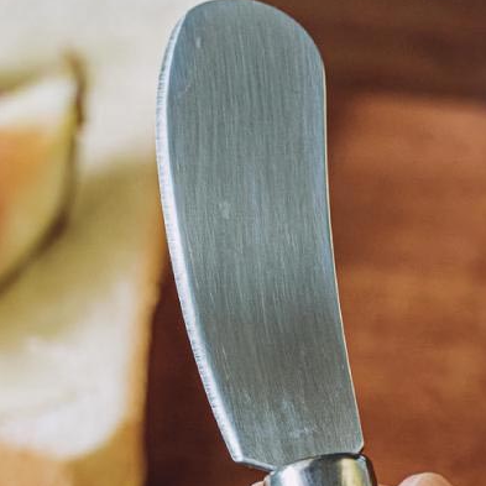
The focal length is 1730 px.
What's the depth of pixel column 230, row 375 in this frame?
8.1 inches.
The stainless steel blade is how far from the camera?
8.3 inches.
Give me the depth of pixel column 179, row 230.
8.2 inches.
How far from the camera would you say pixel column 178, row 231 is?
8.2 inches.
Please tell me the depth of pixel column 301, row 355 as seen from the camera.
8.3 inches.
